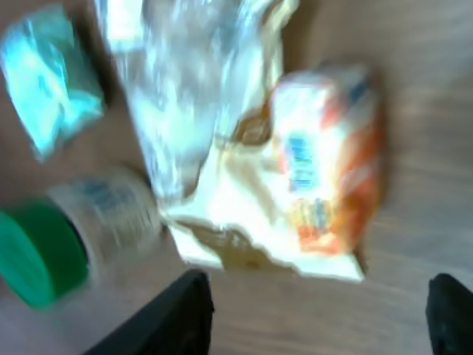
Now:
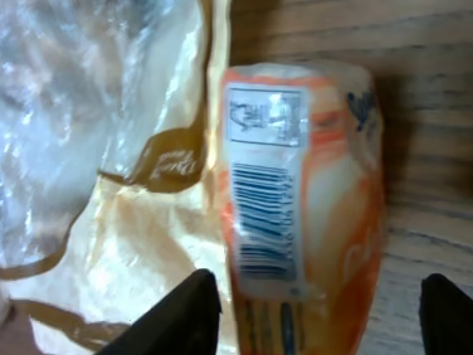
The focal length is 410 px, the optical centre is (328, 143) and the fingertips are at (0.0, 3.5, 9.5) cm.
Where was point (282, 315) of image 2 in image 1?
[316, 207]
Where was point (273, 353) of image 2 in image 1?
[315, 226]
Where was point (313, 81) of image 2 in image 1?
[321, 83]
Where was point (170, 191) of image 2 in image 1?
[255, 144]
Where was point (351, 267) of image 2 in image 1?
[351, 182]
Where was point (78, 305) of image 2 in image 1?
[208, 216]
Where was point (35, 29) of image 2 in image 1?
[171, 57]
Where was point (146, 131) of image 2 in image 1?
[237, 111]
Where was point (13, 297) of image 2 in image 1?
[169, 214]
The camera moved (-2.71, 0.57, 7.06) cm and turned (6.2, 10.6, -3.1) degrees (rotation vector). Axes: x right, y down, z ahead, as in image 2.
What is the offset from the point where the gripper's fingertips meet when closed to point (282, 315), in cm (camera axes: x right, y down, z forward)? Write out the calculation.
Match in image 1: (316, 207)
Lens distortion: small
Corrected for the turn = (316, 207) rotated by (-6.2, -10.6, 3.1) degrees = (233, 253)
Parallax in y = 253 − 315 = -62 px
Pixels from centre = 253 − 143 = 110 px
Depth = (focal length × move down − pixels from centre × move ahead) / parallax = (410 × 0.57 − 110 × 7.06) / (-62) = (233.7 − 776.6) / (-62) = -542.9 / (-62) = 8.8 cm
Right of the camera = (x − centre x) × depth / focal length = (282 − 328) × 8.8 / 410 = -1.0 cm
Down from the camera = (y − centre y) × depth / focal length = (315 − 143) × 8.8 / 410 = 3.7 cm
Offset = (right, down, depth) − fingertips = (-1.0, 3.7, 8.8) − (0.0, 3.5, 9.5) = (-1.0, 0.2, -0.7) cm
Would the fingertips close on that exact spot? yes
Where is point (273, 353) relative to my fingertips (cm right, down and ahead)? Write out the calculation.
Match in image 1: (315, 226)
Lens distortion: small
Corrected for the turn = (315, 226) rotated by (-6.2, -10.6, 3.1) degrees = (230, 273)
Parallax in y = 273 − 353 = -80 px
Pixels from centre = 273 − 143 = 130 px
Depth = (focal length × move down − pixels from centre × move ahead) / parallax = (410 × 0.57 − 130 × 7.06) / (-80) = (233.7 − 917.8) / (-80) = -684.1 / (-80) = 8.6 cm
Right of the camera = (x − centre x) × depth / focal length = (273 − 328) × 8.6 / 410 = -1.2 cm
Down from the camera = (y − centre y) × depth / focal length = (353 − 143) × 8.6 / 410 = 4.4 cm
Offset = (right, down, depth) − fingertips = (-1.2, 4.4, 8.6) − (0.0, 3.5, 9.5) = (-1.2, 0.9, -0.9) cm
Would the fingertips close on that exact spot? yes
